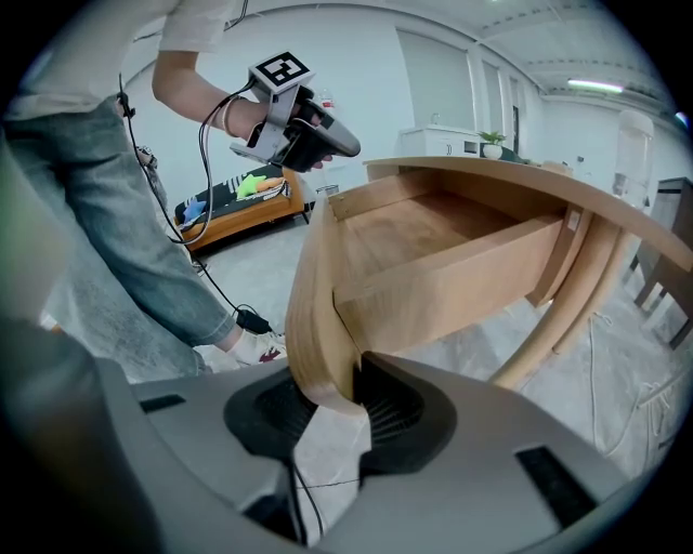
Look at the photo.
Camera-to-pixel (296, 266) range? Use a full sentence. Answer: The depth at pixel (296, 266) is 35.1 inches.
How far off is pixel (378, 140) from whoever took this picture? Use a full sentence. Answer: The z-distance from the camera to pixel (378, 140) is 64.1 inches.
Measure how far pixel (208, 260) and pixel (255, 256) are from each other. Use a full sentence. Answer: Going straight from pixel (208, 260) to pixel (255, 256) covers 25.8 inches.
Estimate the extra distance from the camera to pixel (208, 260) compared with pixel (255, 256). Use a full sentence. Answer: Measured from the camera, pixel (208, 260) sits behind pixel (255, 256) by 7.0 inches.
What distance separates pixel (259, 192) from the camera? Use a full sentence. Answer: Relative to the camera, pixel (259, 192) sits at a depth of 53.1 inches.
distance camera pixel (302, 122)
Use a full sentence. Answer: The camera is separated from pixel (302, 122) by 6.6 inches.
